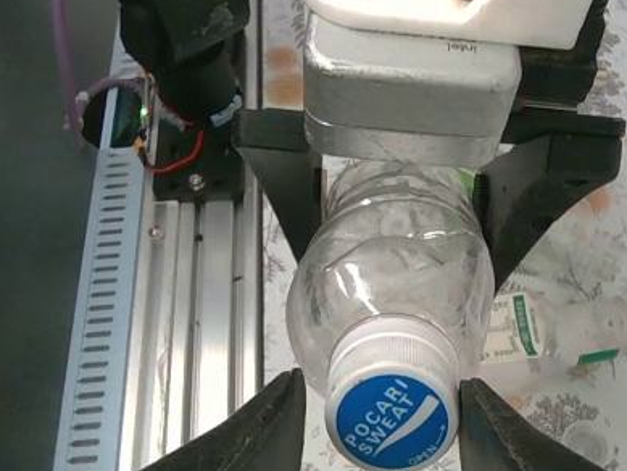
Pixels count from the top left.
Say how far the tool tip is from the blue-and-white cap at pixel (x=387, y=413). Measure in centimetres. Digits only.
1.3
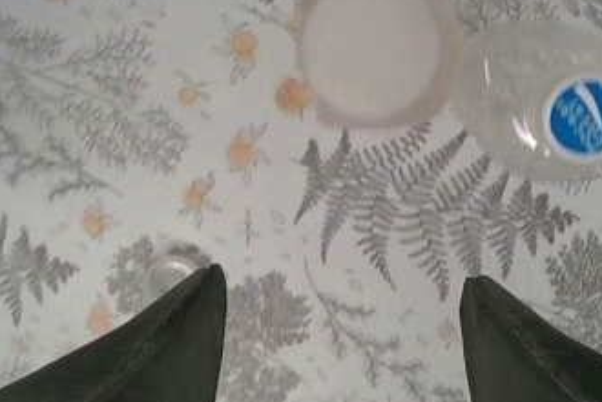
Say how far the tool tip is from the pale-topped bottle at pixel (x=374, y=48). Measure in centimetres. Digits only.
25.7
